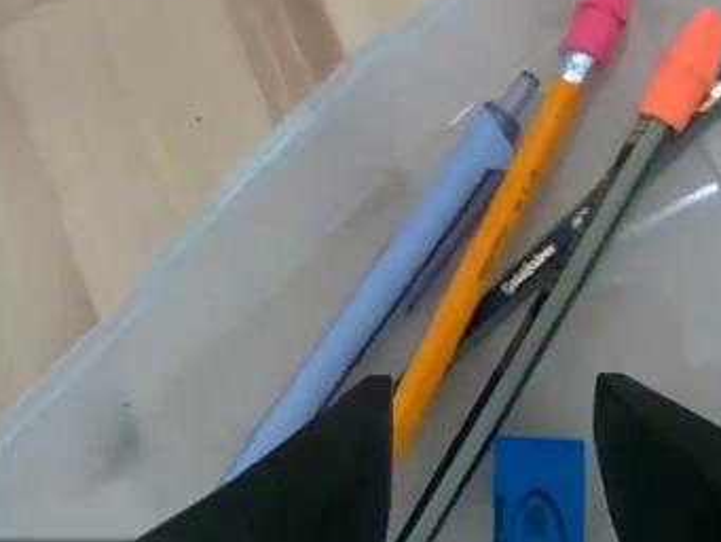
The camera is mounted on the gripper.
### Find the depth of the small blue eraser at <535, 538>. Give it in inches.
5.5 in

### Which is closer to the camera if you compare point <106, 274> and point <571, 308>?
point <571, 308>

### How far is the grey-blue pen at <379, 312> from me, looking through this camera, in inches?
6.2 in

### I want to know how far point <273, 136> is from the camera. Give it in inches.
7.0 in

### What's the spatial distance between point <571, 308> and the small blue eraser at <535, 538>, in inches?
2.0 in

### Need depth of point <525, 153> from the camera. Give it in inches.
5.7 in

### Which one's nearer, point <58, 481> or point <512, 394>?
point <512, 394>

